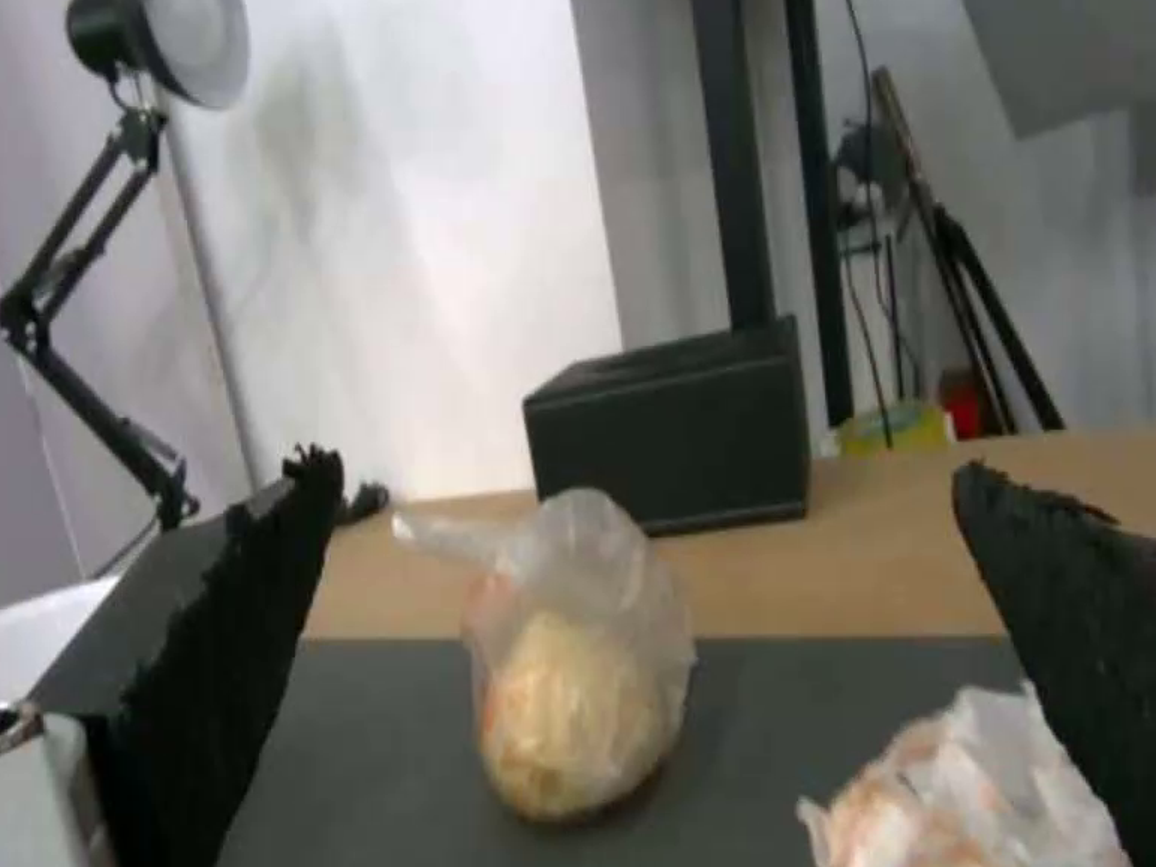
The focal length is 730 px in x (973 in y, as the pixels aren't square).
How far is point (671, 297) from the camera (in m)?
0.806
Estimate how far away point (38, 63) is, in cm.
89.4
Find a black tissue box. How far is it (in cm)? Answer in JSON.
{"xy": [689, 430], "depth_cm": 54.0}
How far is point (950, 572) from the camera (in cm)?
39.0
